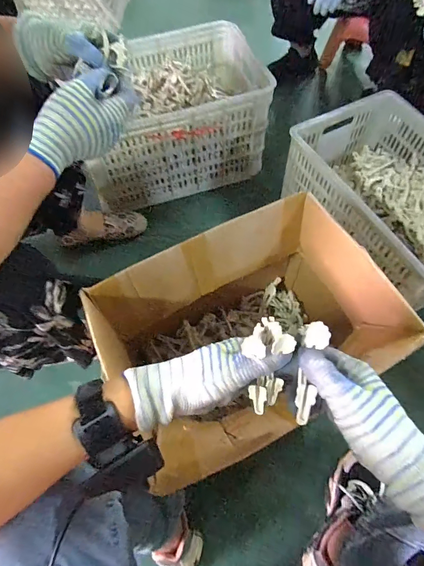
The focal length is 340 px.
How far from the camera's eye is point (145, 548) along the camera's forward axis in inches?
19.55

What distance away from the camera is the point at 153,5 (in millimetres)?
1443

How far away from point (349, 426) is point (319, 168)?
0.63 metres

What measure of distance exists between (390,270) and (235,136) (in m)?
0.53

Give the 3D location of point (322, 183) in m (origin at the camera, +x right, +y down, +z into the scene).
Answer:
(0.252, -0.225, 0.771)

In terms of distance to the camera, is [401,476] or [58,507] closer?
[401,476]

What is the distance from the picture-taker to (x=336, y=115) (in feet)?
2.65

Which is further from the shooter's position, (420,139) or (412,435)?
(420,139)

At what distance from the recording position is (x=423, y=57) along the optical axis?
30.36 inches

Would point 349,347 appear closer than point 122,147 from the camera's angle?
Yes

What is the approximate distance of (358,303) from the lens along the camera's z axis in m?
0.54

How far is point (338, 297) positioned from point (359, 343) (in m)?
0.09

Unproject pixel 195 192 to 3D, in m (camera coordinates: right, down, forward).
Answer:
(-0.050, -0.280, 1.047)

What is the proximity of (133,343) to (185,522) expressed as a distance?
0.32m

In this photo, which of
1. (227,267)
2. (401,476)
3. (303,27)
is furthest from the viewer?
(303,27)

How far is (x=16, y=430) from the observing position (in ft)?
0.92

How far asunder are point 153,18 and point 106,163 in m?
1.04

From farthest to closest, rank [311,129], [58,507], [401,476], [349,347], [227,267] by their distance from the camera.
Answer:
1. [311,129]
2. [227,267]
3. [349,347]
4. [58,507]
5. [401,476]

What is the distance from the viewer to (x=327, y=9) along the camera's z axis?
82.0 cm

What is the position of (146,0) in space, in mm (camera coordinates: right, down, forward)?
(-274, -1183, 1425)

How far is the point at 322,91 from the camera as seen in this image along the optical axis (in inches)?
50.70

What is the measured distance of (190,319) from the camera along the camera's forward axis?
730 mm

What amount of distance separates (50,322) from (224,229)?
0.28 meters
